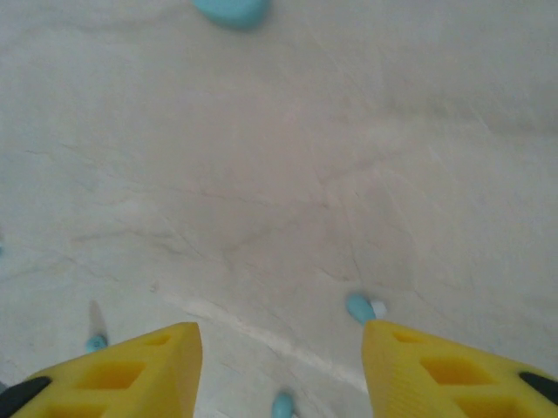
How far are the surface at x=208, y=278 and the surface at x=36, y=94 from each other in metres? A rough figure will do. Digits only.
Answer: 0.24
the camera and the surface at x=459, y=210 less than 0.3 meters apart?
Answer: Yes
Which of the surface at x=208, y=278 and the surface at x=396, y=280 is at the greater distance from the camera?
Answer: surface at x=208, y=278
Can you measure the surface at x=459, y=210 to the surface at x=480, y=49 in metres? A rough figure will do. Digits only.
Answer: 0.10
